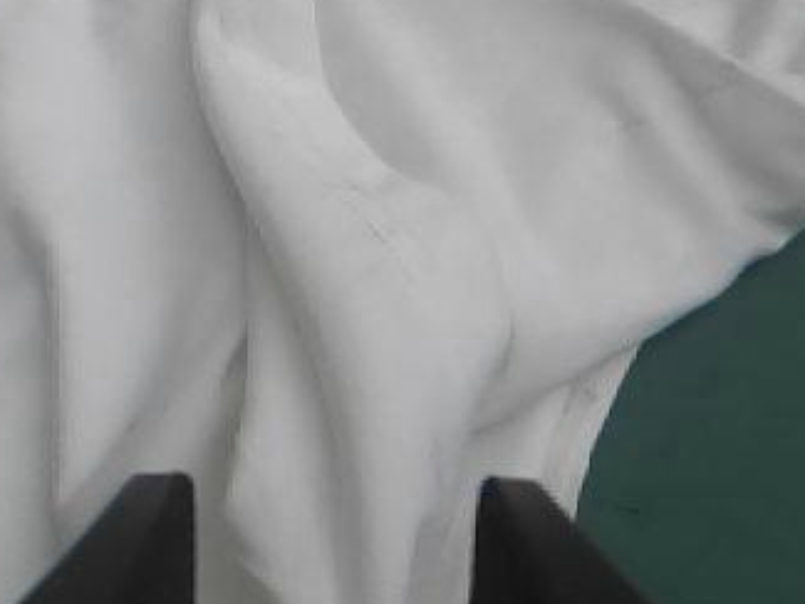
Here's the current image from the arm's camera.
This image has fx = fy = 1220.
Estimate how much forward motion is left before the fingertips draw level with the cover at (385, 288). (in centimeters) 11.5 cm forward.
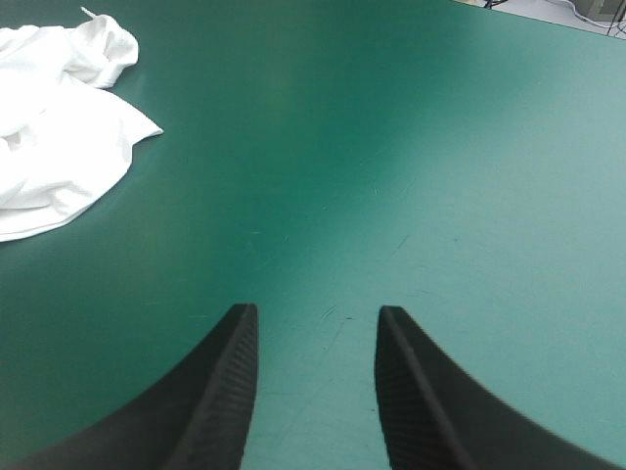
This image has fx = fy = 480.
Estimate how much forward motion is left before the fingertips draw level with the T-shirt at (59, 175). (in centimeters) 24.5 cm forward.
